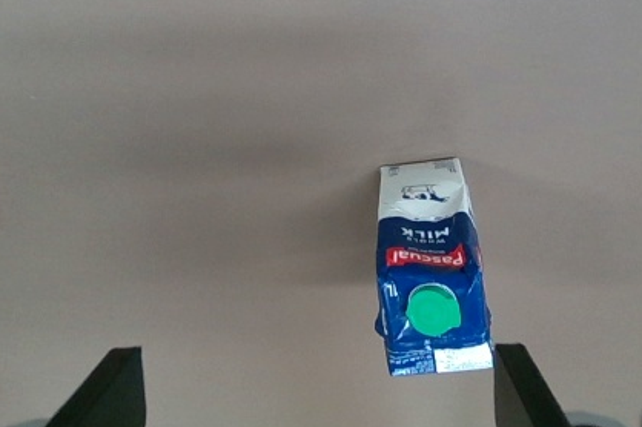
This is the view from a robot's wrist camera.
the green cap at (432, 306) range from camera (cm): 38
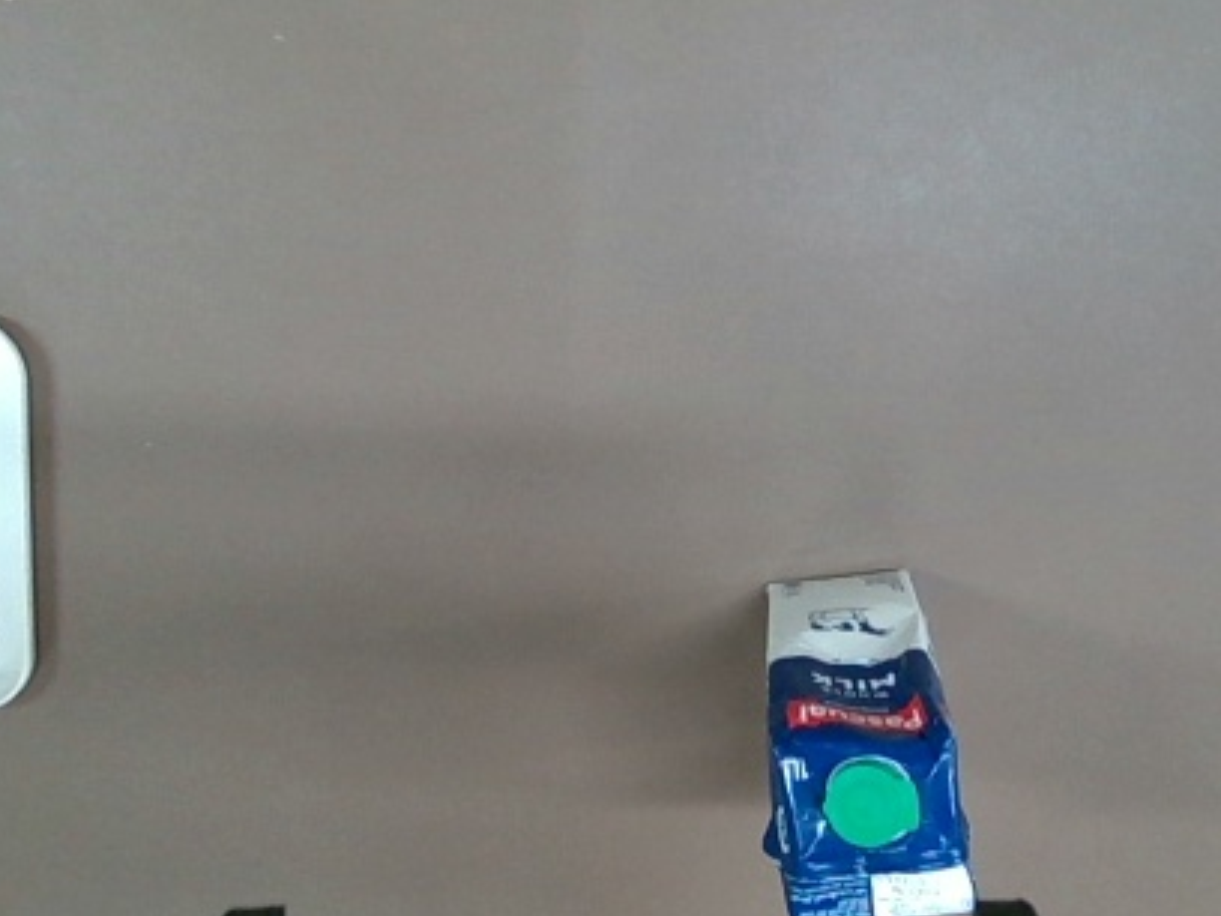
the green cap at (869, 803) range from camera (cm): 42
